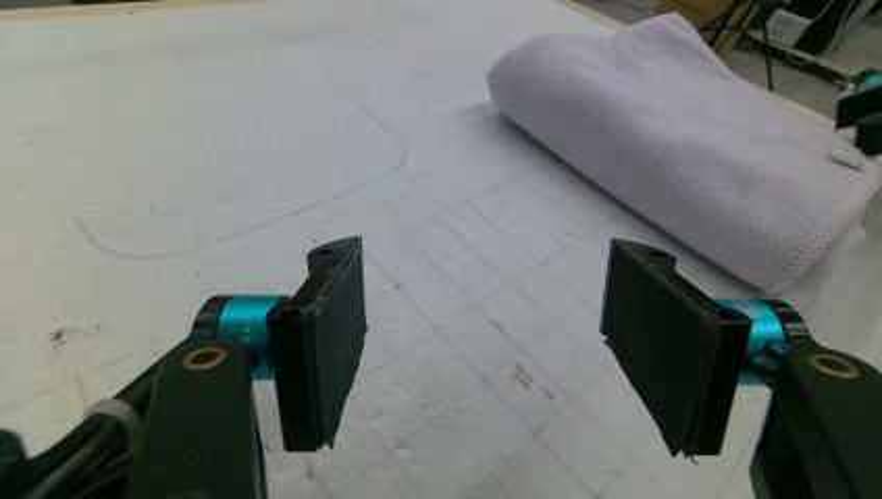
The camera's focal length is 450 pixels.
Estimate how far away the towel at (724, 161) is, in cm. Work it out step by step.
True size ≈ 16.9 cm
Endpoints: (548, 36), (833, 238)
Apparent size = sqrt((833 - 548)^2 + (238 - 36)^2) = 349 px
Distance from the camera = focal length * true size / apparent size = 450 * 16.9 / 349 = 21.8 cm
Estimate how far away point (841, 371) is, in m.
0.064
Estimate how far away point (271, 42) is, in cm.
30.2
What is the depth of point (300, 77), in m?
0.274
